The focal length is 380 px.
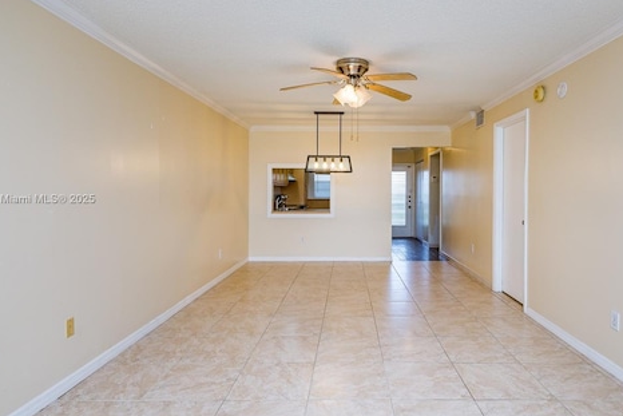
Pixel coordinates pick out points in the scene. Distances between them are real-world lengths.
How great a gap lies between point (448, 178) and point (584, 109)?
4118 mm

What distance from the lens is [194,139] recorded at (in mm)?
4346

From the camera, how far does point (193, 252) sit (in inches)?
174

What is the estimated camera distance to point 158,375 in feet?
8.77

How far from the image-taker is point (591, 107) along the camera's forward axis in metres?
2.57

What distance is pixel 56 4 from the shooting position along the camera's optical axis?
7.63 ft

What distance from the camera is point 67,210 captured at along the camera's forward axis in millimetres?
2493

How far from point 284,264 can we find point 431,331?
3.54 m

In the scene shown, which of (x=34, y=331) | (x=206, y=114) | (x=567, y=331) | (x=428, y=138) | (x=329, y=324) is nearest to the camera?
(x=34, y=331)

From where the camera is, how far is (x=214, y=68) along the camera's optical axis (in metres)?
3.51

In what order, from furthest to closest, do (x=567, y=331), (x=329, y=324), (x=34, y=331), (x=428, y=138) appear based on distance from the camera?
(x=428, y=138), (x=329, y=324), (x=567, y=331), (x=34, y=331)

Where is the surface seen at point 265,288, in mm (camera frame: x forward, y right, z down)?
(4936, -555, 1006)

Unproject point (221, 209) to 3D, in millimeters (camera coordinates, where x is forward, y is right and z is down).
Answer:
(5321, -1185, 15)

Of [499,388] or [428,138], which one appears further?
[428,138]

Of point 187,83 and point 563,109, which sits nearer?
point 563,109

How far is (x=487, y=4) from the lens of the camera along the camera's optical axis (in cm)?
211

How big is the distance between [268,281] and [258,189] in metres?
1.94

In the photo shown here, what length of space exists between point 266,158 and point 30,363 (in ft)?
15.6

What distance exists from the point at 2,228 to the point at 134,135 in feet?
4.28

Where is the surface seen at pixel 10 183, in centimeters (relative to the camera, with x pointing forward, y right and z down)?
(209, -149, -12)

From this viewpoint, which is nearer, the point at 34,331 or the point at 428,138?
the point at 34,331

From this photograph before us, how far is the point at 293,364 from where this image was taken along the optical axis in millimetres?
2746

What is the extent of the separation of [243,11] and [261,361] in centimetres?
233
